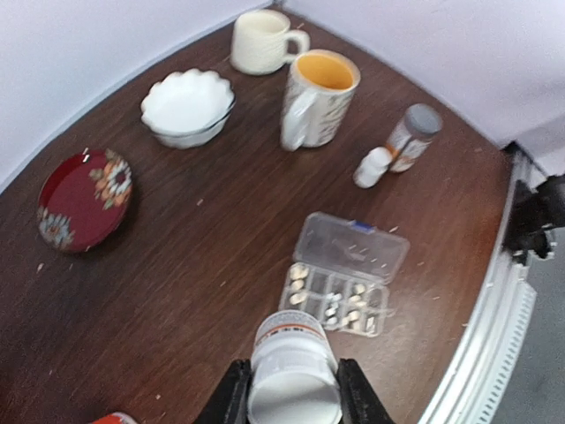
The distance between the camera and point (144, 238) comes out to 350mm.
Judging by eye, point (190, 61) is 489mm from the camera.
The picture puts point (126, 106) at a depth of 428mm.
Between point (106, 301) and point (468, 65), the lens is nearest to point (106, 301).
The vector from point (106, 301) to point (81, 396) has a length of 129mm.
